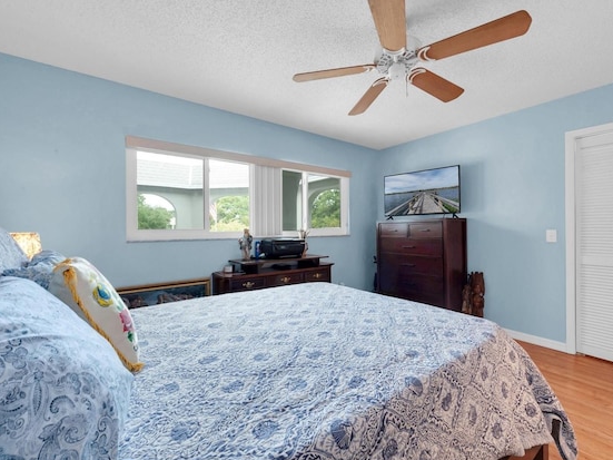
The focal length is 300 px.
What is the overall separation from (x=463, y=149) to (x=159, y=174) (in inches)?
136

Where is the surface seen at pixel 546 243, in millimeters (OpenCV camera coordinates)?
(2429, 134, 3056)

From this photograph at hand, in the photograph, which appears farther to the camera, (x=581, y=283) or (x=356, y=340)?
(x=581, y=283)

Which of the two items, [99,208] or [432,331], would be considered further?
[99,208]

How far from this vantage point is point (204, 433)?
2.29 feet

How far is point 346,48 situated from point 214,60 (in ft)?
3.18

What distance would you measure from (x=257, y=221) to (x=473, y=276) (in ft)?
8.50

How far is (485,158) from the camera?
3517 millimetres

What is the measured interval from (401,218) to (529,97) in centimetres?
200

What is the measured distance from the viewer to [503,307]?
3.39 metres

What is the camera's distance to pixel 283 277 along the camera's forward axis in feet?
10.8

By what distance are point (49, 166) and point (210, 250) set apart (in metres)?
1.45

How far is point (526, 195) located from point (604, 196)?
0.60 m

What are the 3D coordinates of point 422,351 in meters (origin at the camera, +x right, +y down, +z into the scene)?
(0.43, 0.45, 1.14)

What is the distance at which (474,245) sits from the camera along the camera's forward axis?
3654mm

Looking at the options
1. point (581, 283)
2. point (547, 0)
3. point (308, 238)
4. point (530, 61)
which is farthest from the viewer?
point (308, 238)

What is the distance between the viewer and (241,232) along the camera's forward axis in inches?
134

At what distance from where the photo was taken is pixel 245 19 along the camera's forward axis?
5.93 feet

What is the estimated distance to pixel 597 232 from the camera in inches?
109

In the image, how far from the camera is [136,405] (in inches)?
31.6

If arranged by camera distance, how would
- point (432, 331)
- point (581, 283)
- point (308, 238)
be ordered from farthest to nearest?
1. point (308, 238)
2. point (581, 283)
3. point (432, 331)

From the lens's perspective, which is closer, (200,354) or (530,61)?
(200,354)

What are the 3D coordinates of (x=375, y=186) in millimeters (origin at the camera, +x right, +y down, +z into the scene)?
(1082, -681, 4758)
